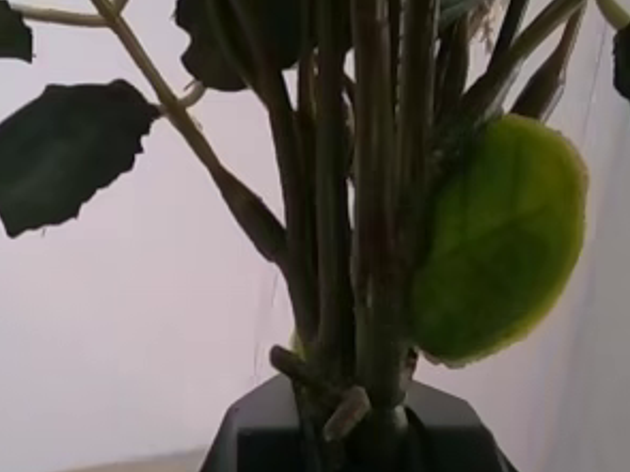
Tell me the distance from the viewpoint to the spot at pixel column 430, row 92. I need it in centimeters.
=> approx. 8.3 cm
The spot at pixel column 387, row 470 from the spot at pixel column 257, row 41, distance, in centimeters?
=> approx. 4.8 cm
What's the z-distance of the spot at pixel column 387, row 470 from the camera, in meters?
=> approx. 0.083 m
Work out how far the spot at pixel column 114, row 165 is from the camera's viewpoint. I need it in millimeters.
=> approx. 110 mm
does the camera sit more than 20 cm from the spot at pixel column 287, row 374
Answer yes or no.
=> no
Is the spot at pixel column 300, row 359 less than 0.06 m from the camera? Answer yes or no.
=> no
